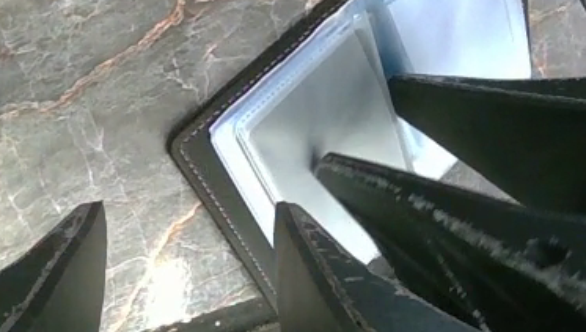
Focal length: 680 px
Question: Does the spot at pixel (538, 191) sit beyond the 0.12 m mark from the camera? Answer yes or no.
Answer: yes

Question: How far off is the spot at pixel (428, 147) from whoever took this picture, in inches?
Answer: 10.7 in

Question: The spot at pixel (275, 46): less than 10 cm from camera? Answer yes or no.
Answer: no

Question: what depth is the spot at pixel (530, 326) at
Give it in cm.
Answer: 17.9 cm

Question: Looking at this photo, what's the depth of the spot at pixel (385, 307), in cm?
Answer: 9.3 cm

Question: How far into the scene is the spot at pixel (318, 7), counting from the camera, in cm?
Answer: 21.5 cm

